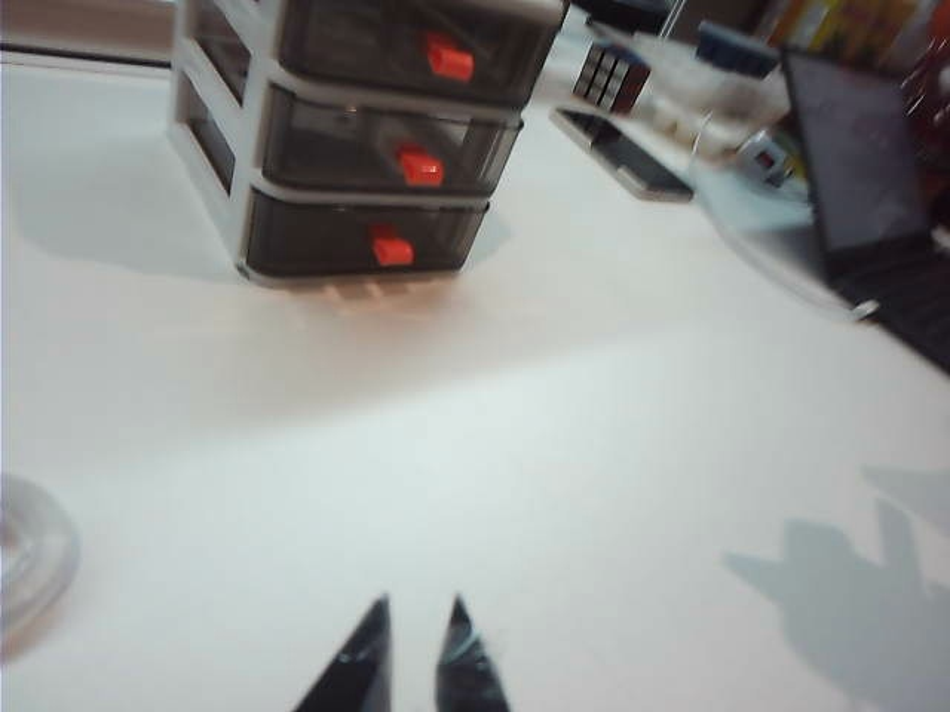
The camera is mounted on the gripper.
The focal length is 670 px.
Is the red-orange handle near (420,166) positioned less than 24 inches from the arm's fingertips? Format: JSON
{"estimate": true}
